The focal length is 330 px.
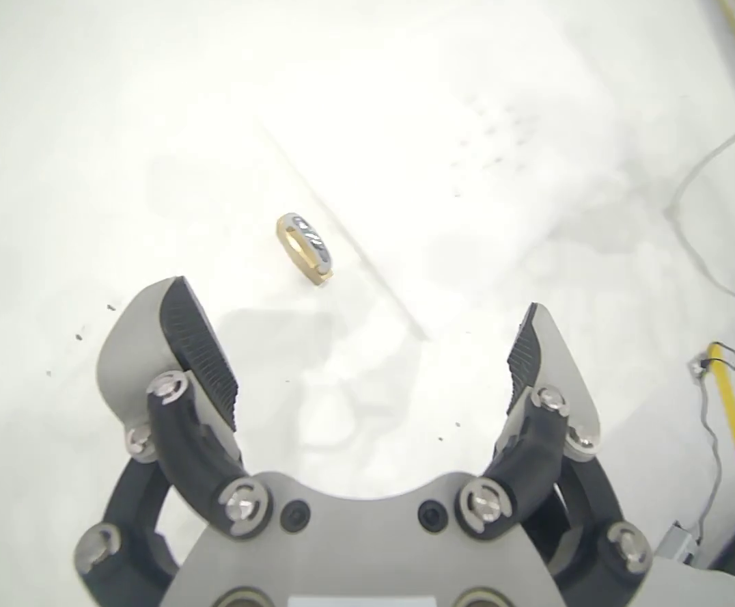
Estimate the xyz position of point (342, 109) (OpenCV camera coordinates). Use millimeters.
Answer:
(-18, -140, 229)

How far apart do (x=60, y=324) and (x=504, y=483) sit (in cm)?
23.5

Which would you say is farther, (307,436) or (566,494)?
(307,436)

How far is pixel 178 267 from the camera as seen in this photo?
199 mm

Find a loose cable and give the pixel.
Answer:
(672, 212)

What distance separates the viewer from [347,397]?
228 mm

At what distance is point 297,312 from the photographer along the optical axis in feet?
0.72

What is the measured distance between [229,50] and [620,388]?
1.428 feet

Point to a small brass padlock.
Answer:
(306, 259)

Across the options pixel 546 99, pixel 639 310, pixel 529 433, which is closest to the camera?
pixel 529 433

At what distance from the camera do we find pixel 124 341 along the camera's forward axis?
8.3 centimetres

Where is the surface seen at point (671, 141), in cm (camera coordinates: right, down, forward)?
(34.4, -18.2, 33.6)

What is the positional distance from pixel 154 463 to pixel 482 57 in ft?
1.14

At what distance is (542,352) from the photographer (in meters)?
0.10

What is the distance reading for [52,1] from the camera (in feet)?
0.58

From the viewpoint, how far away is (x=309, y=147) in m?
0.22

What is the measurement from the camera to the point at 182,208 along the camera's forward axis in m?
0.20

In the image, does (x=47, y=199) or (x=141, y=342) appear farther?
(x=47, y=199)

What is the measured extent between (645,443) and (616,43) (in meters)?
0.43
